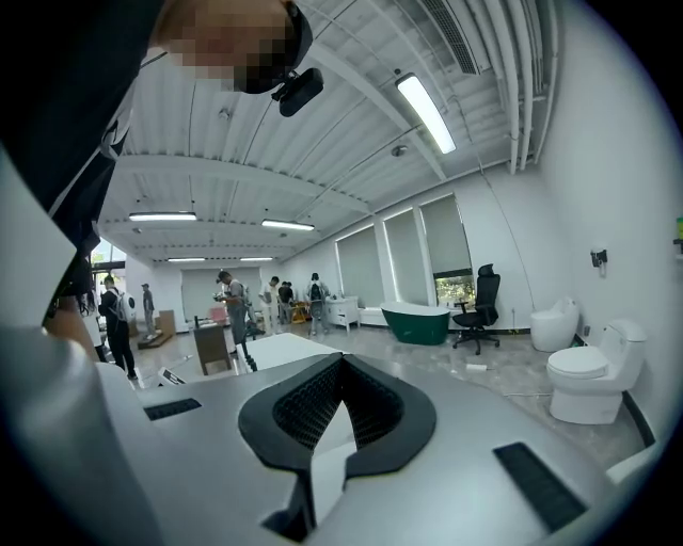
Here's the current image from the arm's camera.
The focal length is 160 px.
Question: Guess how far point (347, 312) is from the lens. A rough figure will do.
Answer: 384 centimeters.

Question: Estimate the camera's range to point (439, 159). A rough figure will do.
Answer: 198 centimeters.

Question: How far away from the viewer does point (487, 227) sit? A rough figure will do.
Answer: 203 centimeters.

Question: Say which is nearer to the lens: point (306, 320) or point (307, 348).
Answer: Point (307, 348).

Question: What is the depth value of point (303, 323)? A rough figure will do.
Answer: 494 centimeters.

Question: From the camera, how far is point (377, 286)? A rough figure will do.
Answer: 378 centimeters.

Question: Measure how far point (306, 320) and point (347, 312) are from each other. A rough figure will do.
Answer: 197 centimeters.

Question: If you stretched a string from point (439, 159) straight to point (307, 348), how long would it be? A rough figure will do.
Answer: 319 centimeters.

